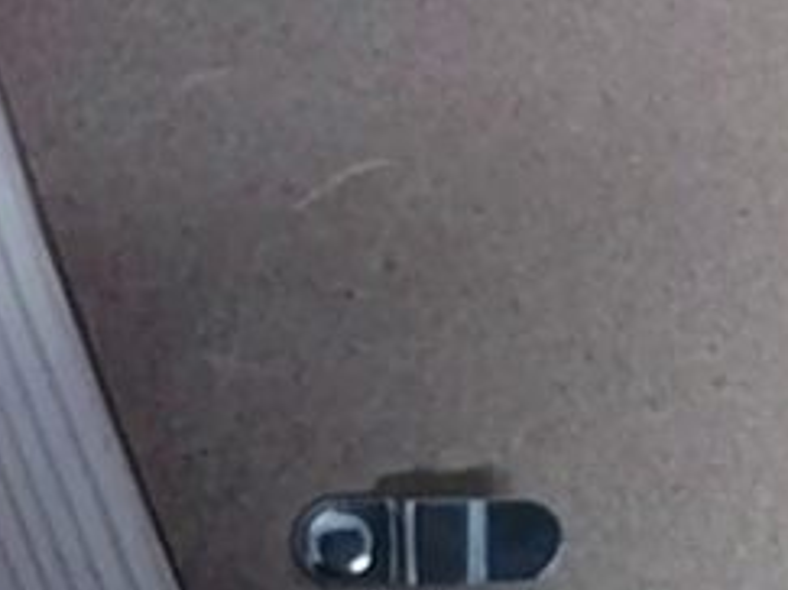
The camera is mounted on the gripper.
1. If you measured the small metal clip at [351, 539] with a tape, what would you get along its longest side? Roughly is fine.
1 inch
